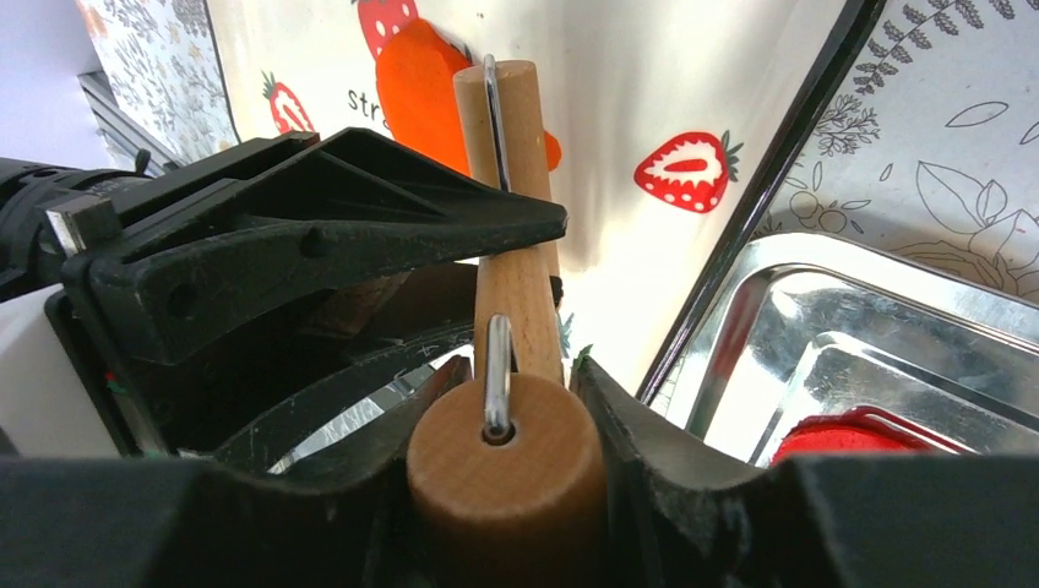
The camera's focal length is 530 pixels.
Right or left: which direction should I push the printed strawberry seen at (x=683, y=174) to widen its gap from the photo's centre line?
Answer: right
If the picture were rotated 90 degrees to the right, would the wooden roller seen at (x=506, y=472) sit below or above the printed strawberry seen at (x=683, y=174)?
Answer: above
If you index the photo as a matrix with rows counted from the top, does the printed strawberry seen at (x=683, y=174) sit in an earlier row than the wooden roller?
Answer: yes
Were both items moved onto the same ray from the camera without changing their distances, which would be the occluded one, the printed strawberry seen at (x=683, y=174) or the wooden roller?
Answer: the printed strawberry
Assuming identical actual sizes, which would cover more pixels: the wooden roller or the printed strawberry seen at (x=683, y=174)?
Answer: the wooden roller
